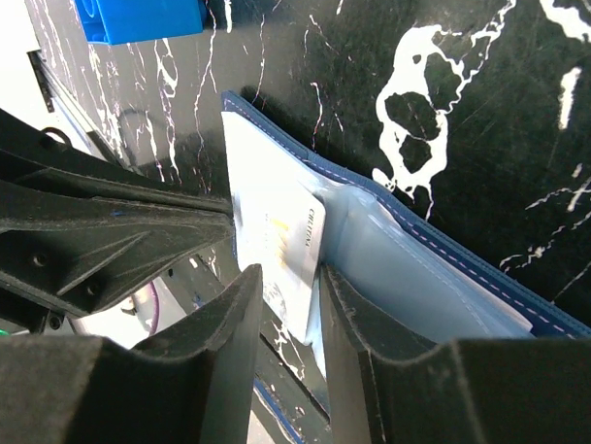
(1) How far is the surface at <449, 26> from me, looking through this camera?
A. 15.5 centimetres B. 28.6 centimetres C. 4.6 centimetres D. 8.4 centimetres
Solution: D
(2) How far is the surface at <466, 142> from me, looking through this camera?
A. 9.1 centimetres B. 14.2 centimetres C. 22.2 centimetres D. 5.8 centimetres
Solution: A
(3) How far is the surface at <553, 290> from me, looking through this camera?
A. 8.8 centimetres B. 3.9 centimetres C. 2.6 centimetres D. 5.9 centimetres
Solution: A
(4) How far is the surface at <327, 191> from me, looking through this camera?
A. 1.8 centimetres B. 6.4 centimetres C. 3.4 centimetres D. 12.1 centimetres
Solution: D
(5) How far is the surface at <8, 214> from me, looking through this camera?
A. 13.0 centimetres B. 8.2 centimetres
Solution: A
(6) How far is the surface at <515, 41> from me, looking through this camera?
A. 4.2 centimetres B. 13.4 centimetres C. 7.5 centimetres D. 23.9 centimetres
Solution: C
